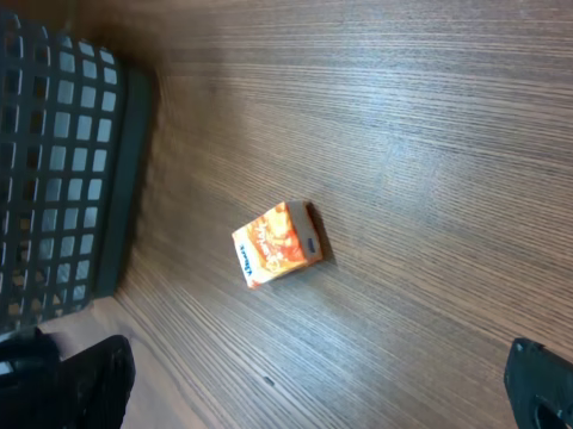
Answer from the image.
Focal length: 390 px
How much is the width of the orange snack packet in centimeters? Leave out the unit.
5
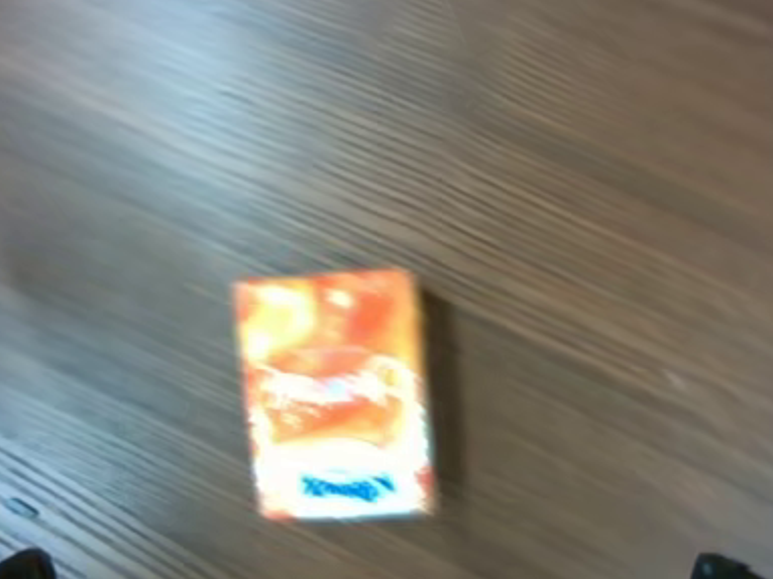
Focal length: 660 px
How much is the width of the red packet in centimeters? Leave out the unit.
5
